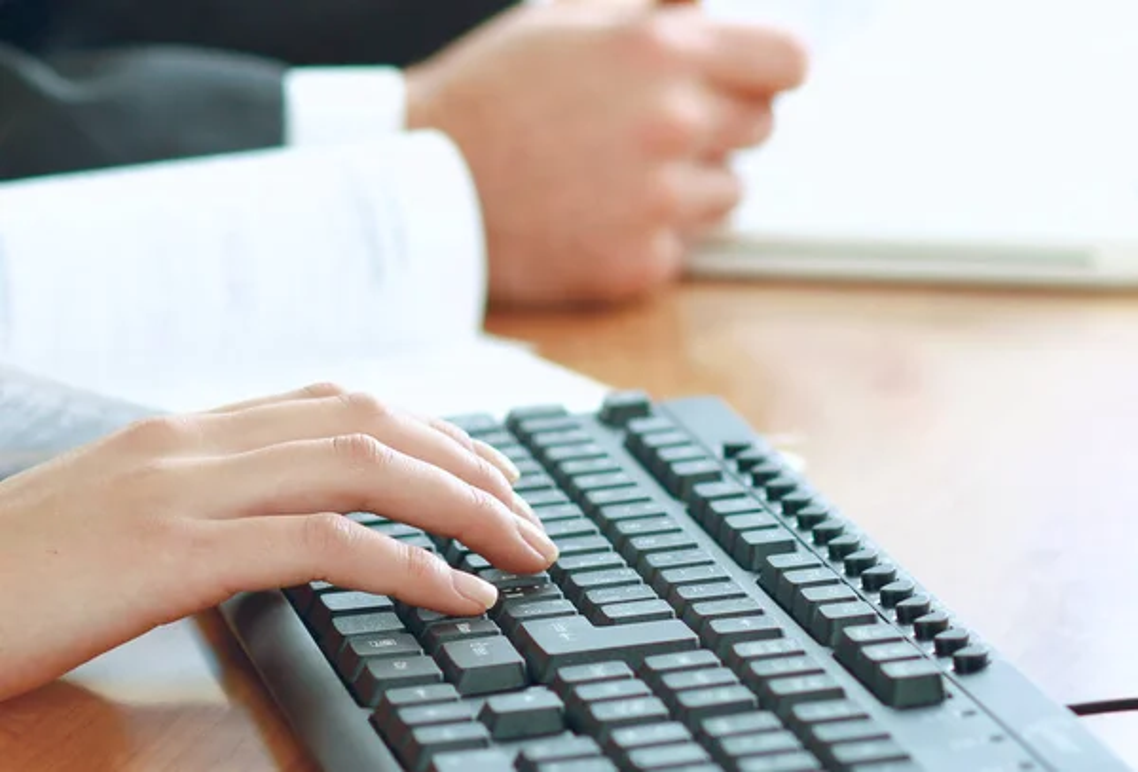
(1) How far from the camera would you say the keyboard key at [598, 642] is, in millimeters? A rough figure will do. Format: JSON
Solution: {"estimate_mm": 511}
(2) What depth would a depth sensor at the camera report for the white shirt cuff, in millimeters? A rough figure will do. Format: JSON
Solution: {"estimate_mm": 853}
